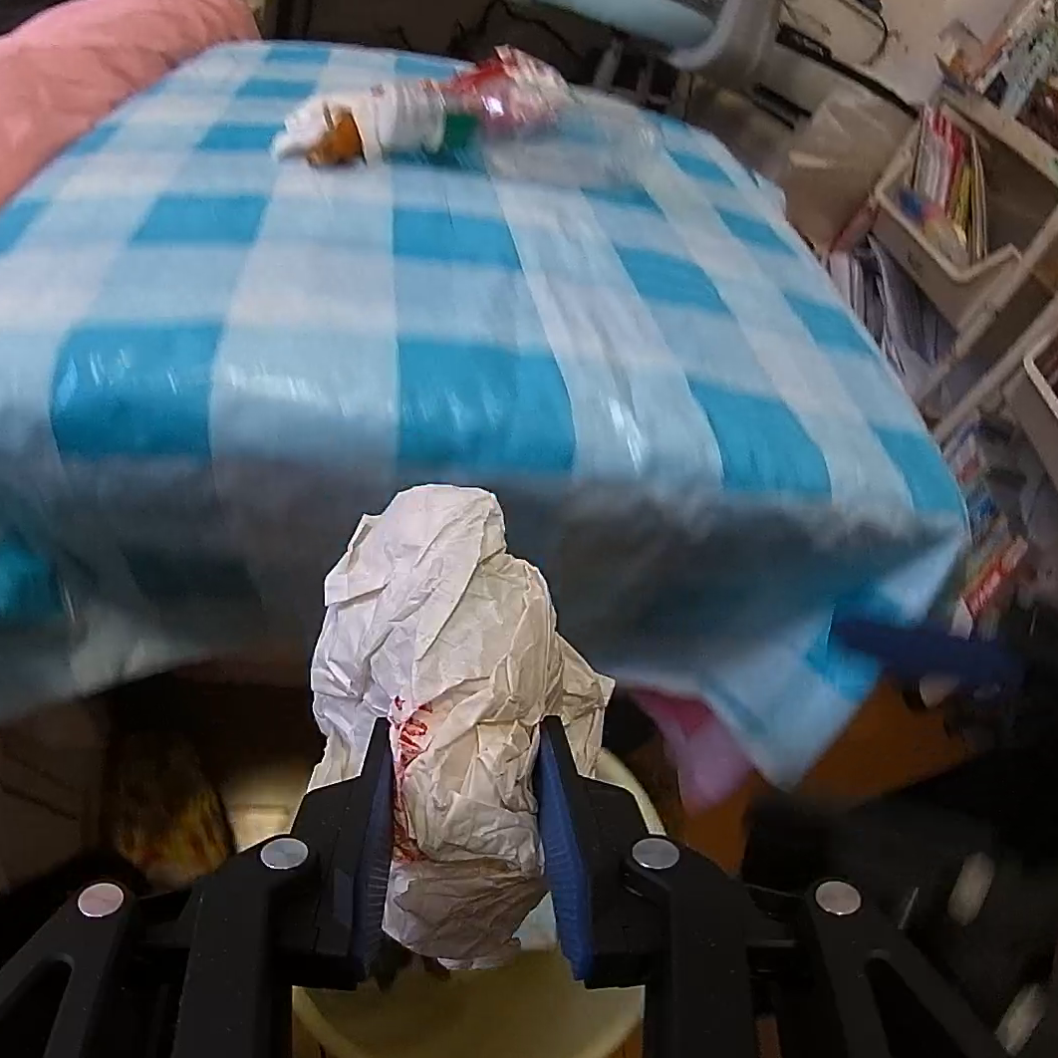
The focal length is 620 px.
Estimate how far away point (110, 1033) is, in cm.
4.2
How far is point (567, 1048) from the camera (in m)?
0.246
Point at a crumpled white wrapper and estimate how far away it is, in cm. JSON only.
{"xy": [456, 692], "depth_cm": 10.1}
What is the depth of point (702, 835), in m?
0.556
